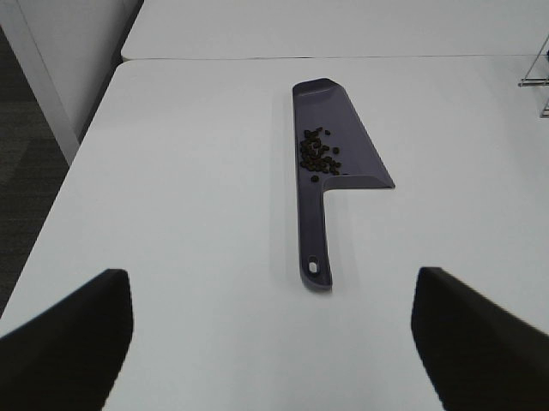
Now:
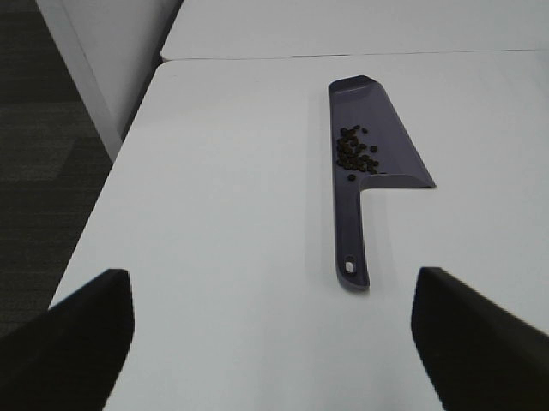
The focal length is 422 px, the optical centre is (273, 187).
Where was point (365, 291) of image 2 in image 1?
[329, 291]
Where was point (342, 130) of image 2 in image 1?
[305, 132]
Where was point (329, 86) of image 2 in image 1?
[293, 88]
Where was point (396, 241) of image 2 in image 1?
[359, 241]
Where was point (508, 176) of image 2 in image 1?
[463, 177]
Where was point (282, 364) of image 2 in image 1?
[247, 366]
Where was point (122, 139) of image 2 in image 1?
[79, 141]
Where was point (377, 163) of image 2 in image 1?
[340, 165]
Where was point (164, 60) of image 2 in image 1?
[124, 59]
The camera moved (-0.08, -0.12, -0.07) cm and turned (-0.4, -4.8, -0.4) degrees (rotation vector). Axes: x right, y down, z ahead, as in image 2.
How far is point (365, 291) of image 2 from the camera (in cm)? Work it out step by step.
In image 1: (329, 291)
Lens distortion: small
Without the rotation = (329, 291) rotated by (0.4, 4.8, 0.4) degrees = (365, 290)
Parallax in y = 290 - 291 = -1 px, too small to triangulate
Depth ~ 40.3 cm
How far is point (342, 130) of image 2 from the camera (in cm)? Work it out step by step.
In image 1: (305, 132)
Lens distortion: small
Without the rotation = (305, 132) rotated by (0.4, 4.8, 0.4) degrees = (341, 129)
Parallax in x = 341 - 342 = -1 px, too small to triangulate
Depth ~ 56.3 cm
